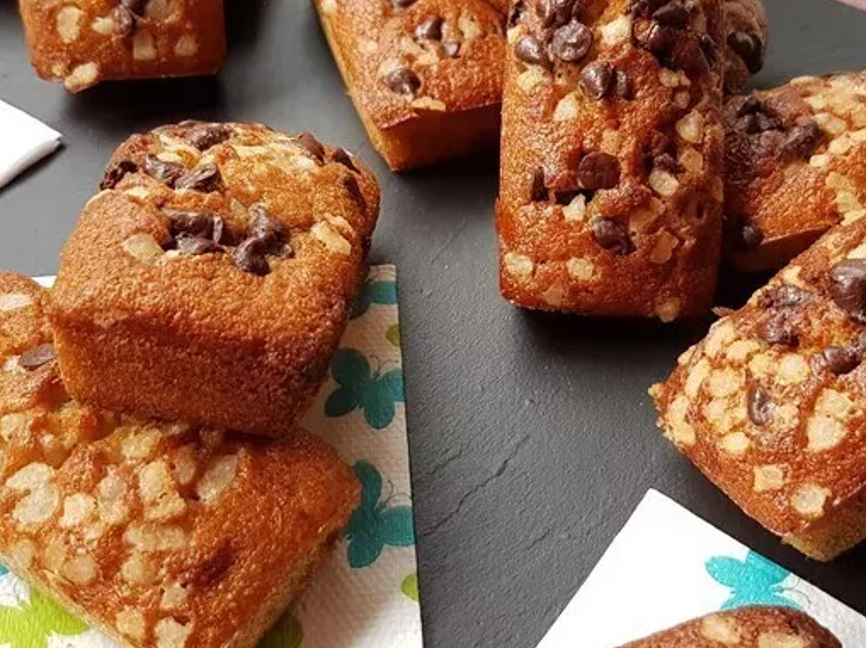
the point at (77,46) vs the point at (123,405) depth delta: 73 millimetres.
sensor-to-chocolate chip at (853,288) distance: 328 millimetres.
the point at (451,227) or the point at (837,390) farther away: The point at (451,227).
distance camera to the golden brown cake crust at (613,108): 358 millimetres.
the mini banana cake at (213,276) distance to camera: 326 millimetres.
point-to-point distance the chocolate chip at (853,288)–the mini banana cake at (213,276): 110 millimetres.
